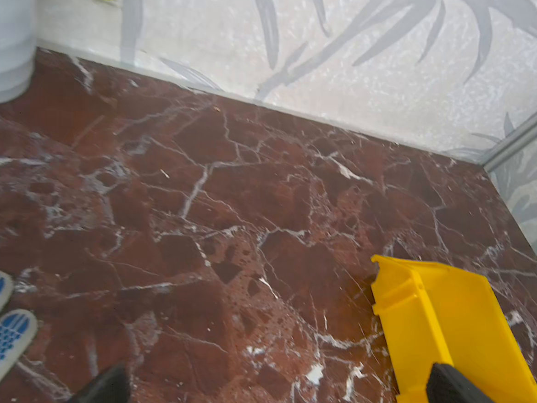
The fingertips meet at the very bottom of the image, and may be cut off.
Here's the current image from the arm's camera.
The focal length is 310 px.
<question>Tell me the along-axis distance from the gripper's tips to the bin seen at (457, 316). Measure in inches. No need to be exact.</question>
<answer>Around 9 in forward.</answer>
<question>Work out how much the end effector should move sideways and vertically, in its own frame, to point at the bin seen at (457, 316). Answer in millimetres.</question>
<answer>Go 230 mm right and 199 mm down.</answer>
